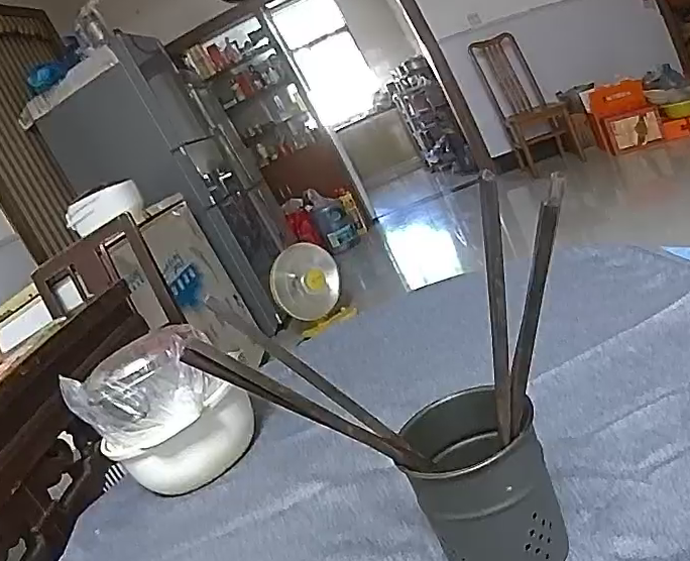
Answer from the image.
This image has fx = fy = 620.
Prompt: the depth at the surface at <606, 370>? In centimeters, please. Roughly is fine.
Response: Around 50 cm.

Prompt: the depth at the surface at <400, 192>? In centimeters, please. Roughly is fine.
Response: Around 507 cm.

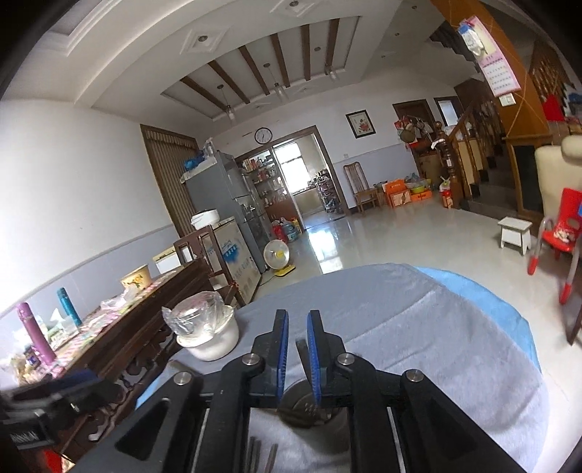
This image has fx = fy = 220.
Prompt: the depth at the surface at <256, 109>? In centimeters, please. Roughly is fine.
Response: Around 363 cm.

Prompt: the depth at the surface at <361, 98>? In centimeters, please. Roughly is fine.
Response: Around 370 cm.

